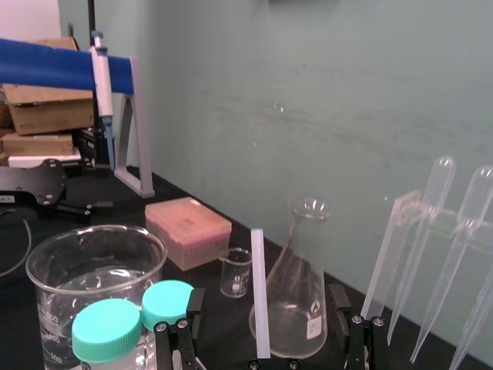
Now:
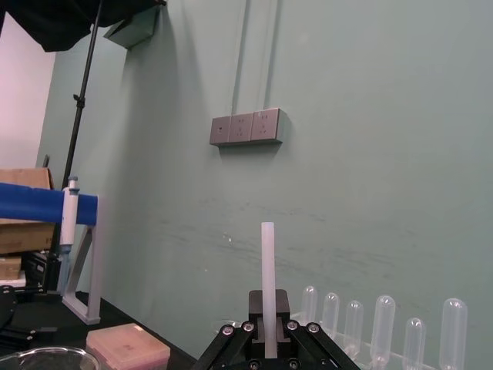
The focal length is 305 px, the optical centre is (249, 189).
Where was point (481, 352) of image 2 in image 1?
out of view
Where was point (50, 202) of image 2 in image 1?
[78, 66]
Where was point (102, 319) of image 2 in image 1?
[156, 192]
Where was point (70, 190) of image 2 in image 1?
[97, 50]
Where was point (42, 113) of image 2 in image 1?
out of view
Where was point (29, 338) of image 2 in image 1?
[87, 212]
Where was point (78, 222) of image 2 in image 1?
[113, 90]
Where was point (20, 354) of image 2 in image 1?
[78, 232]
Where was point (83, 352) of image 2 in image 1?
[145, 231]
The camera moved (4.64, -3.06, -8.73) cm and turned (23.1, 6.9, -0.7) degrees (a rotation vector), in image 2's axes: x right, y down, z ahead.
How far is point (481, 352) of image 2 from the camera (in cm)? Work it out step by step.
Match in image 1: out of view, so can't triangulate
Depth by eye ~ 51.6 cm
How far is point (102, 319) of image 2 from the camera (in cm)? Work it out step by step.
Match in image 1: (156, 192)
Lens distortion: small
Corrected for the turn = (156, 192) rotated by (-23.1, -6.9, 0.7) degrees = (102, 325)
Disparity in y = 325 - 319 = 6 px, too small to triangulate
Depth by eye ~ 68.5 cm
